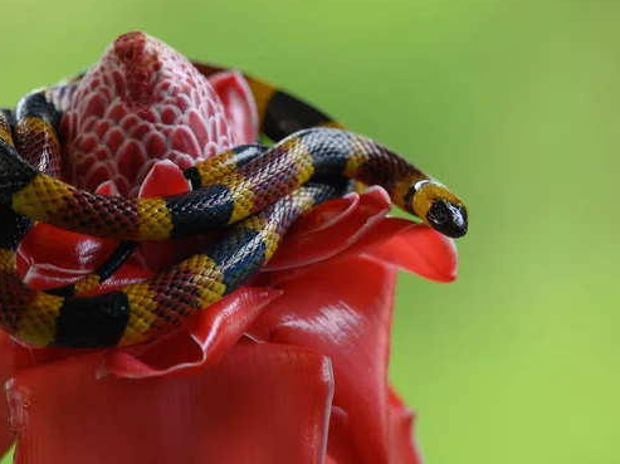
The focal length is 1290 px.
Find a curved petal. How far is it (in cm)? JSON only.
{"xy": [193, 338], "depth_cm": 24.9}
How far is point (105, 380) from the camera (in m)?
0.246
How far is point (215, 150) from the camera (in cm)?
28.3
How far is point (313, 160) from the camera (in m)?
0.289
